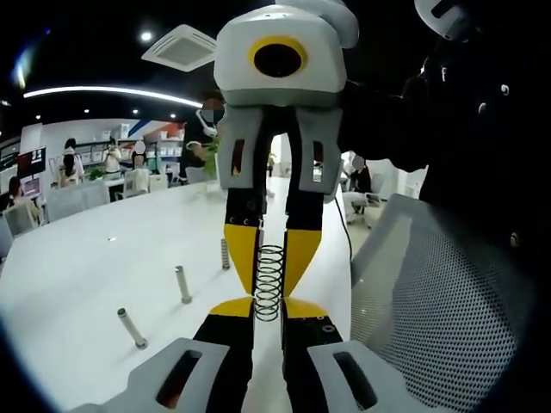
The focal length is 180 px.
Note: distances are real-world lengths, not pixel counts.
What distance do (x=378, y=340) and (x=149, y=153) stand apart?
4.444m

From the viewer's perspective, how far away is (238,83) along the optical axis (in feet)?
0.278

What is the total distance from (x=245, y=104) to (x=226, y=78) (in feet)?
0.097

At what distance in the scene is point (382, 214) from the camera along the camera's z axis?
31.4 centimetres

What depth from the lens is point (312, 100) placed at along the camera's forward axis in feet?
0.326

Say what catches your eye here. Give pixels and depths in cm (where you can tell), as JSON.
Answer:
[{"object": "small silver coil spring", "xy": [270, 284], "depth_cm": 11.1}, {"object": "ridged post", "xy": [225, 253]}]

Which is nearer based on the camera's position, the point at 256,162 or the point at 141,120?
the point at 256,162

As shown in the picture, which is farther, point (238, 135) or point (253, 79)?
point (238, 135)

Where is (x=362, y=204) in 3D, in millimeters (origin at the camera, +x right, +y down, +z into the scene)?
(1635, -177, 3035)

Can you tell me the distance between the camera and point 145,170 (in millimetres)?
2260

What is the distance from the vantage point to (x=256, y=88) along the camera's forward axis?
0.090 metres

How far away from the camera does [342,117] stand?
0.108m

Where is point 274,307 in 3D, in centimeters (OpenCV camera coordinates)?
(0.1, 6.2, 11.0)

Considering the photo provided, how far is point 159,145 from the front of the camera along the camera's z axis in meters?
3.394

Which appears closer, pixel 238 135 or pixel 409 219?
pixel 238 135

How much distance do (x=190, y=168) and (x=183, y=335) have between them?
140.8 cm

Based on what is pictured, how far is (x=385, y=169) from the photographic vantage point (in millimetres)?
3554

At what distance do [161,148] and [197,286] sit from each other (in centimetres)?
437.9
